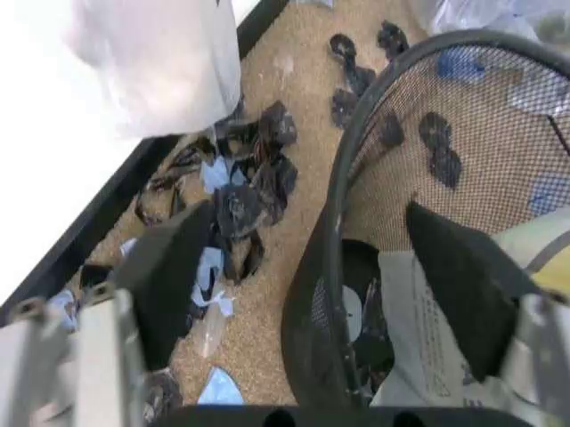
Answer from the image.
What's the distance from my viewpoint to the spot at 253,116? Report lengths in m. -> 0.442
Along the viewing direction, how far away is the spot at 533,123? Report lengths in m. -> 0.544
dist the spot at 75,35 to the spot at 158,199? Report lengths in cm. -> 25.4
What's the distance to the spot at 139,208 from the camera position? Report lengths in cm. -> 37.4
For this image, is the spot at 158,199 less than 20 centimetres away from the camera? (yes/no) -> No.
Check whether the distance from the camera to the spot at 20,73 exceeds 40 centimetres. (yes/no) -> No.
